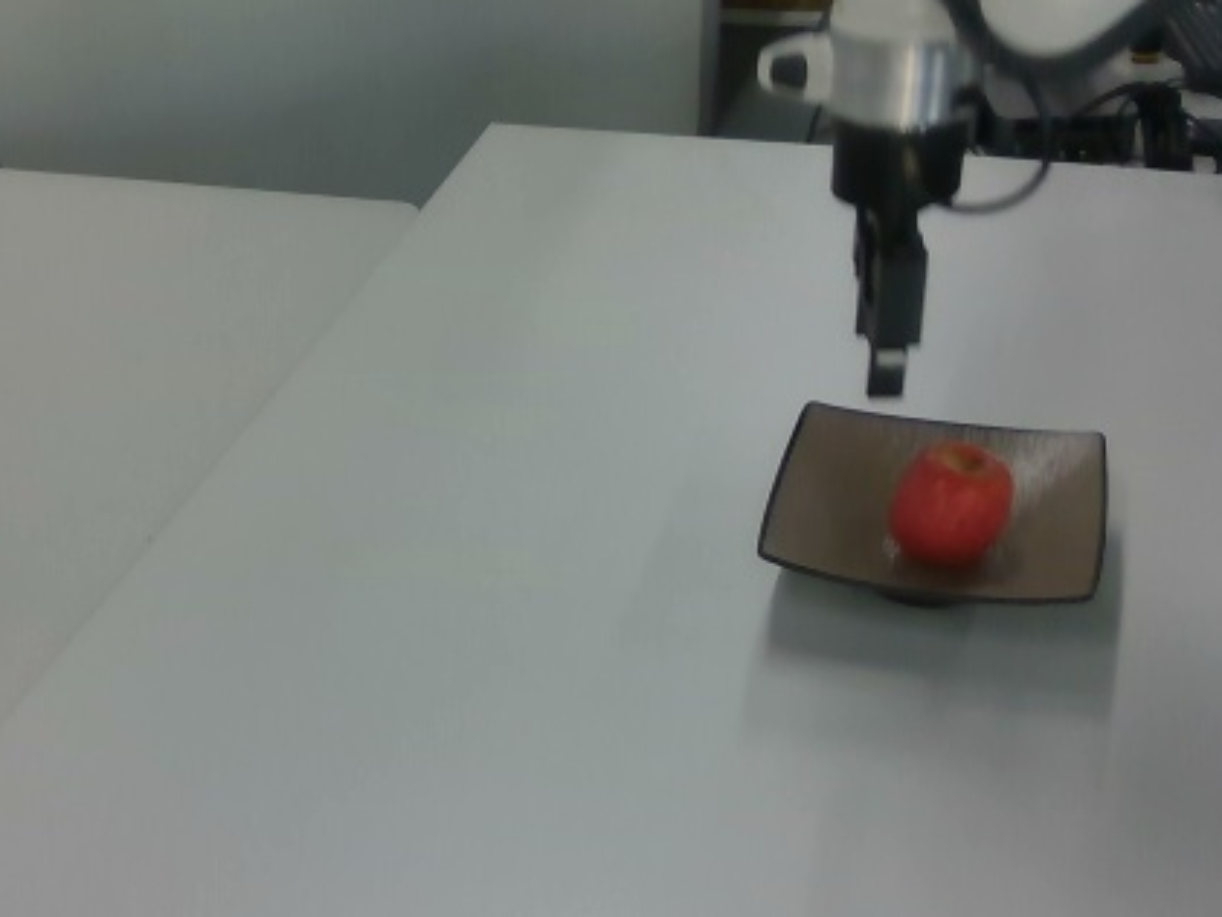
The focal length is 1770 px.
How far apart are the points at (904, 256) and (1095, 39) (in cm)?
18.3
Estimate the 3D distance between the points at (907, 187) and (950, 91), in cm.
5.9
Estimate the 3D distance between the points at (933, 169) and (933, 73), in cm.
6.0
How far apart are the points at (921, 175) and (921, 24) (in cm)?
8.9
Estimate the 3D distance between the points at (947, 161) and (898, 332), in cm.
10.1
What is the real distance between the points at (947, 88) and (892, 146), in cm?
4.3
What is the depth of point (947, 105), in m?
0.996
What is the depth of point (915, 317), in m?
1.033
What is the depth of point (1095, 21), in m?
0.851
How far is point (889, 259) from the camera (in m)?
1.021
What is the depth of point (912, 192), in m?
1.028
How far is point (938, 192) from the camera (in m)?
1.033
